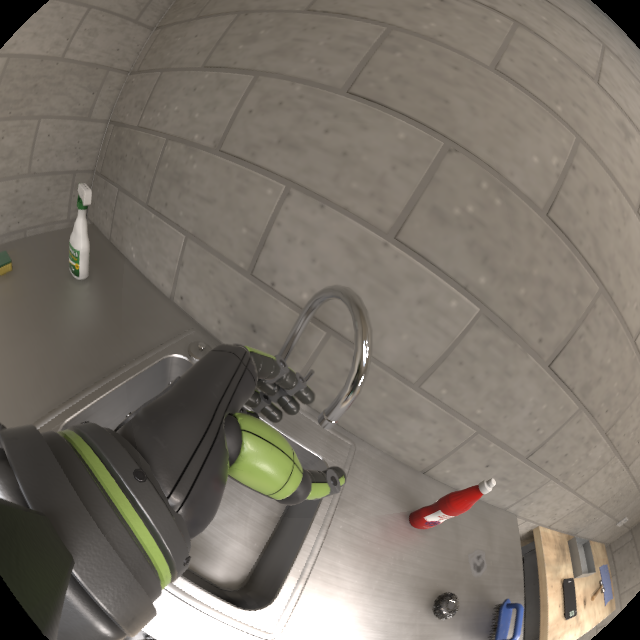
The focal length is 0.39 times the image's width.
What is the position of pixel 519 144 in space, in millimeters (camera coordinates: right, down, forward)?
(367, -323, 279)

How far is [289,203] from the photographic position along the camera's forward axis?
0.47m

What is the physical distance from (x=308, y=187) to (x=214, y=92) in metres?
0.40

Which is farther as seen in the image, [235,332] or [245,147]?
[235,332]

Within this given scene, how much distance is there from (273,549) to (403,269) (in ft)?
2.09

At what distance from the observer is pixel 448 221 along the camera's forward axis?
1.264 ft

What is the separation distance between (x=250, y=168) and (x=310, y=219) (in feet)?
0.61

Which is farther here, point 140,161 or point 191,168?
point 140,161

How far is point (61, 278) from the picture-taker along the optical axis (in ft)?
1.50

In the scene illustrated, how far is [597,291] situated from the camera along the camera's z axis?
0.30 metres

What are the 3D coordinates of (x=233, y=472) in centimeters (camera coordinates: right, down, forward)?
(-3.4, 5.9, 8.2)

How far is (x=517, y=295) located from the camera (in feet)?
1.25

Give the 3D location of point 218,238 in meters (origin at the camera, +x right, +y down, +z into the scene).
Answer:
(-0.242, -0.194, 0.547)

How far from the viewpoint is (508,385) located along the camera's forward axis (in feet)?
1.44

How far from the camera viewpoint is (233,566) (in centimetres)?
33.1

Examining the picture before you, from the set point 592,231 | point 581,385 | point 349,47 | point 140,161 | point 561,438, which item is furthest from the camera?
point 140,161

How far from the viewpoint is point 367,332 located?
0.992 feet

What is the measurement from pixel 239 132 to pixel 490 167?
1.714 feet

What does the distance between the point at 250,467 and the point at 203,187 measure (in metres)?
0.63

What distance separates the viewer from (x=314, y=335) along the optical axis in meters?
0.55

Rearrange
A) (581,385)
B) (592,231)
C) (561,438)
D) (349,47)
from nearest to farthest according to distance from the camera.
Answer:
(592,231)
(349,47)
(581,385)
(561,438)

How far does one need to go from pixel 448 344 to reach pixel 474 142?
0.40 meters

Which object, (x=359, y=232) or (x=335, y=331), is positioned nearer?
(x=359, y=232)
